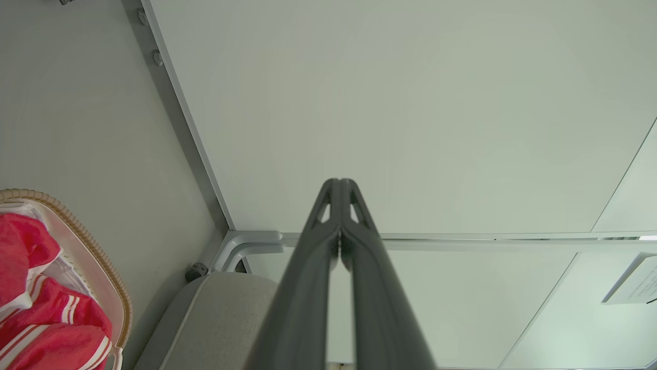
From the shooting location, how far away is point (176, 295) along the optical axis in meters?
0.761

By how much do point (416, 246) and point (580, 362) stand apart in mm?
1262

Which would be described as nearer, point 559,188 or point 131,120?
point 131,120

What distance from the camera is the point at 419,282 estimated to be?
102.3 cm

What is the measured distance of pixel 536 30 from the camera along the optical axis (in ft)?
1.622

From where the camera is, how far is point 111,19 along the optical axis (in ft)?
1.748

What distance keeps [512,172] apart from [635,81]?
302mm

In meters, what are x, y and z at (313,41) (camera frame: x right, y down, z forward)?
(-0.029, -0.297, 0.556)

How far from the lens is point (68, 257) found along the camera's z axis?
14.58 inches

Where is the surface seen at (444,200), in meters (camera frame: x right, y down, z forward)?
(0.333, 0.044, 0.790)

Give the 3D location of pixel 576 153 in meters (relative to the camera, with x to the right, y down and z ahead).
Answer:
(0.606, -0.076, 0.644)

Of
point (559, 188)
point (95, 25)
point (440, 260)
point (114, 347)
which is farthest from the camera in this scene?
point (440, 260)

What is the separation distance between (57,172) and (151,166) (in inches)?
8.56

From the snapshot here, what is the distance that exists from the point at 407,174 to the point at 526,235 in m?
0.449

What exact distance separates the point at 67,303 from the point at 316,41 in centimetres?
58.6

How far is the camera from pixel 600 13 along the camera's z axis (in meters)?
0.463

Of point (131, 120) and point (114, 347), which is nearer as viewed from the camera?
point (114, 347)

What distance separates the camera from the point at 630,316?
1.057 meters

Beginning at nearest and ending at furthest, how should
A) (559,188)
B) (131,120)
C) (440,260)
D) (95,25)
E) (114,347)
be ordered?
(114,347), (95,25), (131,120), (559,188), (440,260)

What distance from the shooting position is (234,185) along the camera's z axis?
0.820m

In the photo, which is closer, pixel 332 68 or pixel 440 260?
pixel 332 68

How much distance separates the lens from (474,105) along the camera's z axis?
60.1cm

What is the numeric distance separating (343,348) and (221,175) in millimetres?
1049
